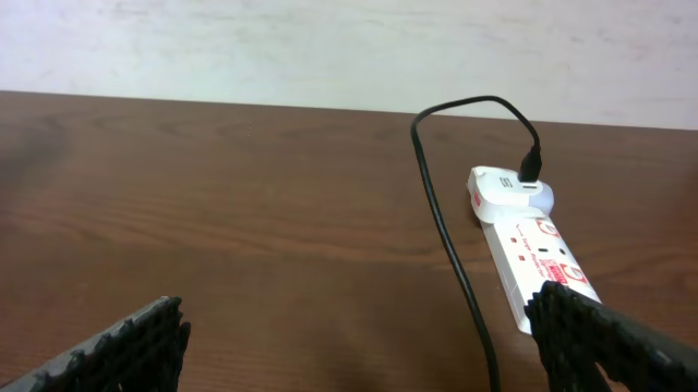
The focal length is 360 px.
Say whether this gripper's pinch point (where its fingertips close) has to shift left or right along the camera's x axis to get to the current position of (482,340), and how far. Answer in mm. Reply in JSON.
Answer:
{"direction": "right", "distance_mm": 103}

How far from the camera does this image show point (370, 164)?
0.462 m

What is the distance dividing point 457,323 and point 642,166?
395 millimetres

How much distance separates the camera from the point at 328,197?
404mm

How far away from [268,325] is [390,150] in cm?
30.0

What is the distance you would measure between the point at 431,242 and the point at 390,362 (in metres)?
0.133

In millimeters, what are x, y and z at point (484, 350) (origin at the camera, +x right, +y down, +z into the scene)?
(102, 114, 257)

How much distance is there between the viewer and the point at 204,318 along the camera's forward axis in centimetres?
27.4

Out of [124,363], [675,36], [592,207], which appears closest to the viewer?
[124,363]

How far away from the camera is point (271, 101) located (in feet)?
2.013

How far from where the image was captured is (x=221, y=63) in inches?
22.59

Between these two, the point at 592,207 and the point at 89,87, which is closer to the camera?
the point at 592,207

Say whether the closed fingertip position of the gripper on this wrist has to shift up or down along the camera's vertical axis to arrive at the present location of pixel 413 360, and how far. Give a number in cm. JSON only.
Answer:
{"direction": "down", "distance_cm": 8.4}

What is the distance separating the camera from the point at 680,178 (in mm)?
447

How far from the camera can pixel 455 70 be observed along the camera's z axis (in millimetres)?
559

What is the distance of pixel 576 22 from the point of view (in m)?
0.503

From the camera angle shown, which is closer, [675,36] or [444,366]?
[444,366]

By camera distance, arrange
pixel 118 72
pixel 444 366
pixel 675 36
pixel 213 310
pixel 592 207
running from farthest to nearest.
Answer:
pixel 118 72 > pixel 675 36 > pixel 592 207 > pixel 213 310 > pixel 444 366

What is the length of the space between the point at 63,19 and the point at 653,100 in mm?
940

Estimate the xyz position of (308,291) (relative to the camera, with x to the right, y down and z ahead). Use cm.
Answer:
(-3.2, 8.2, 29.7)

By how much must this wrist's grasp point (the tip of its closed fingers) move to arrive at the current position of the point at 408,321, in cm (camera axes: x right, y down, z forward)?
(4.9, 6.5, 18.0)

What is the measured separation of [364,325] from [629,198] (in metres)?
0.361

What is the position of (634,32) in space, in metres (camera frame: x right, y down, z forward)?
(0.413, -0.233, 0.502)

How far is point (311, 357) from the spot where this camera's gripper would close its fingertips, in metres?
0.177

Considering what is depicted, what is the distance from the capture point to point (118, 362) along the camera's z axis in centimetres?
7.0

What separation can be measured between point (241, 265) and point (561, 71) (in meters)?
0.546

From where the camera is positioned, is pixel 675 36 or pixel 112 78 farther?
pixel 112 78
